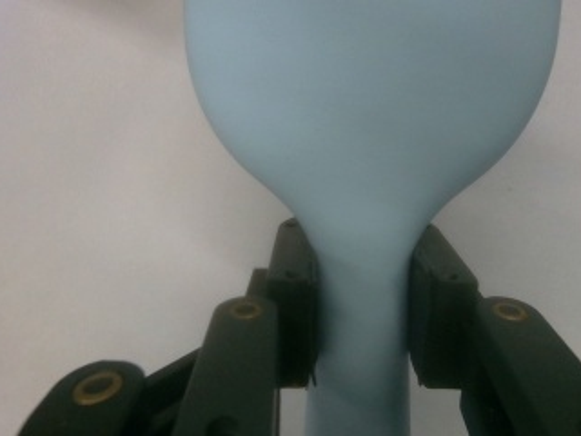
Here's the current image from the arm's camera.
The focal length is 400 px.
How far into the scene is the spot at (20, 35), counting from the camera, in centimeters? It's roughly 21 centimeters from the lens.
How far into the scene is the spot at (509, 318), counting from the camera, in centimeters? It's roughly 6 centimeters from the lens.
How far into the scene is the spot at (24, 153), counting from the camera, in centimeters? It's roughly 20 centimeters from the lens.
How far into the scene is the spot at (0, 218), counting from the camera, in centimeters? It's roughly 19 centimeters from the lens.
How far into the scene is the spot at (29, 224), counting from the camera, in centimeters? It's roughly 19 centimeters from the lens.
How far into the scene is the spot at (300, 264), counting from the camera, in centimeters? It's roughly 8 centimeters from the lens.
